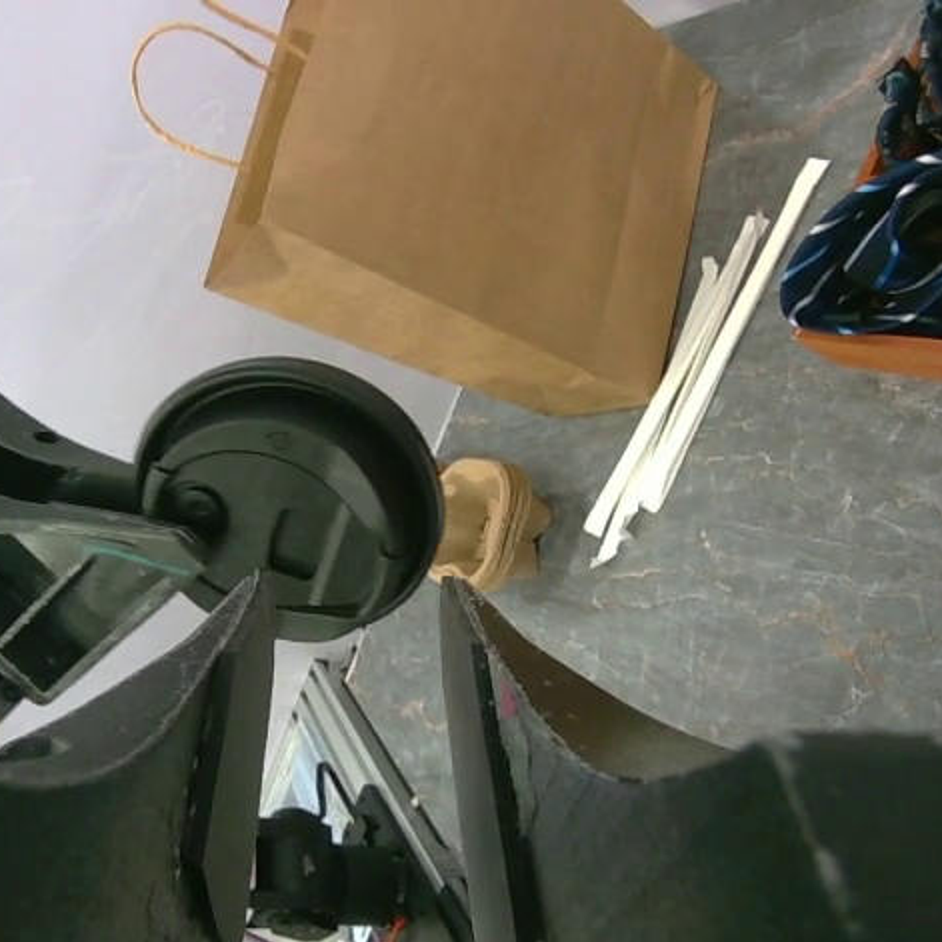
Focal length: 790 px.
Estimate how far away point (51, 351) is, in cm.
74.2
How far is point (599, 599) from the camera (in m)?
0.562
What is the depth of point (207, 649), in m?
0.106
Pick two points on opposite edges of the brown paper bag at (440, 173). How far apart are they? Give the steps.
Physical size ≈ 32.3 cm
Opposite edges: (252, 131), (689, 230)
Size in pixels = √((689 − 252)² + (230 − 131)²) = 448 px
